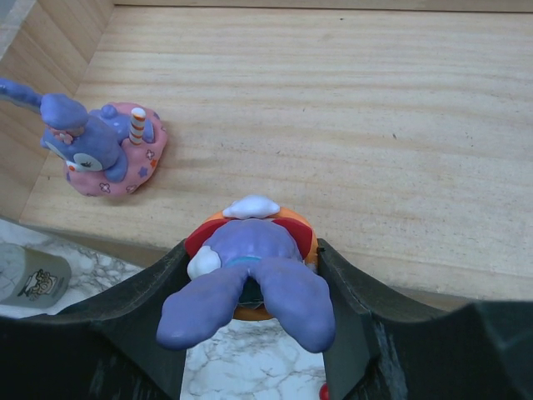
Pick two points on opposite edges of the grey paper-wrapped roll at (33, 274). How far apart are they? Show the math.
Real size ≈ 10.3 cm
Edge pixels: (30, 307), (36, 251)
Size in the image = √((36 - 30)² + (307 - 251)²) = 56 px
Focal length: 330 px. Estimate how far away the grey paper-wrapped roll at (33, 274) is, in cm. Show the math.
Distance = focal length × real size / size in the image = 330 × 10.3 / 56 = 60.7 cm
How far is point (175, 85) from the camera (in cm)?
22.5
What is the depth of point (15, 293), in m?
0.539
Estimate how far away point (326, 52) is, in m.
0.217
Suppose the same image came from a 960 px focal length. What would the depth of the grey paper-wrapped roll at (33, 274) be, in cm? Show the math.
Distance = focal length × real size / size in the image = 960 × 10.3 / 56 = 176.6 cm
